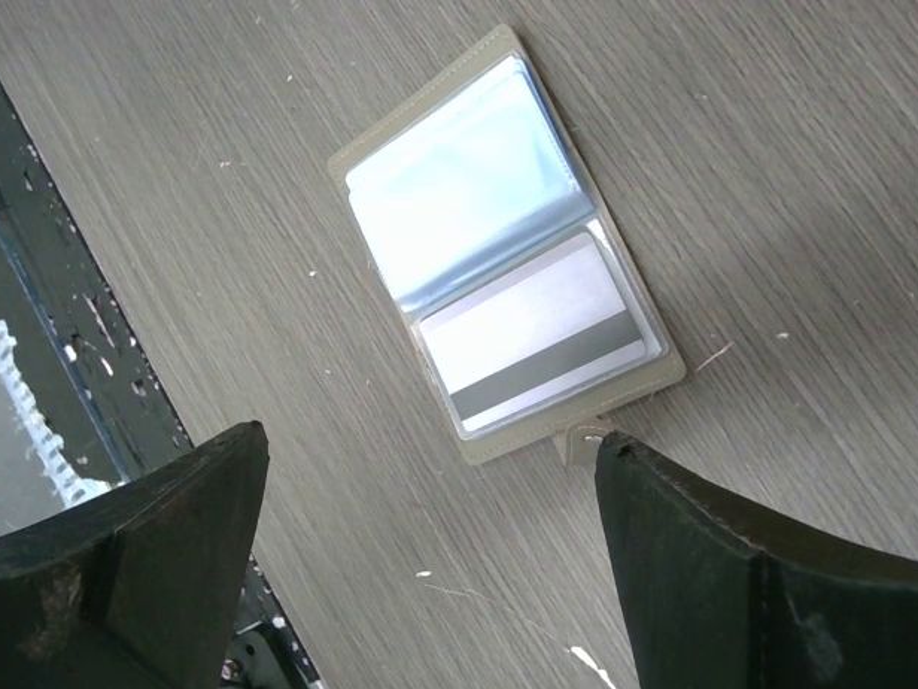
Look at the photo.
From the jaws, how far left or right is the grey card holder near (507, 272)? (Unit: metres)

I'd say 0.031 m right.

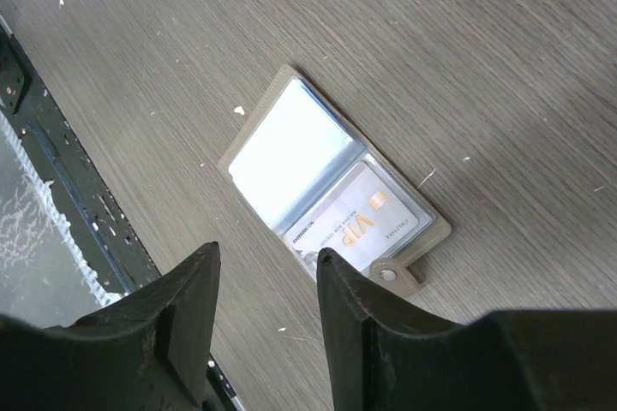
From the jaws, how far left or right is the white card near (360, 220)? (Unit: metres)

I'd say 0.060 m right.

